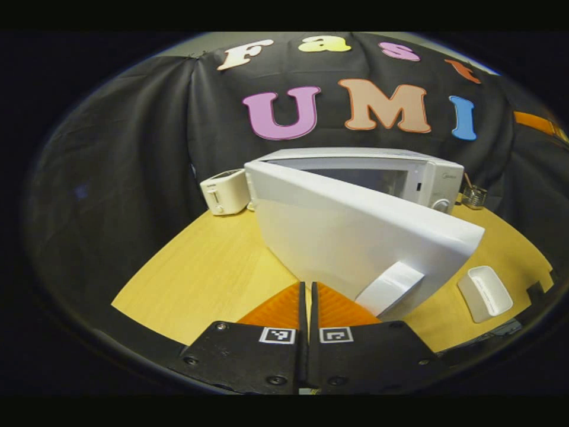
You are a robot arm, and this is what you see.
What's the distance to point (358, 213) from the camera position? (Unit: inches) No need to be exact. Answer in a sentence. In this image, the depth of point (358, 213) is roughly 5 inches.
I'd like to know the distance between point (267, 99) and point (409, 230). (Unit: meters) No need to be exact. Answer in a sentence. Point (267, 99) and point (409, 230) are 0.75 meters apart.
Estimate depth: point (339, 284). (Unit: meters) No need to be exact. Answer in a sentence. Point (339, 284) sits 0.19 meters from the camera.
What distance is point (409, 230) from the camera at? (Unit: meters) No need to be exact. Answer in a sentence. The depth of point (409, 230) is 0.10 meters.
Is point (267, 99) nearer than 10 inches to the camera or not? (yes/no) No
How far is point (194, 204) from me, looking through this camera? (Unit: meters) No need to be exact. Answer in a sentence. The depth of point (194, 204) is 0.85 meters.
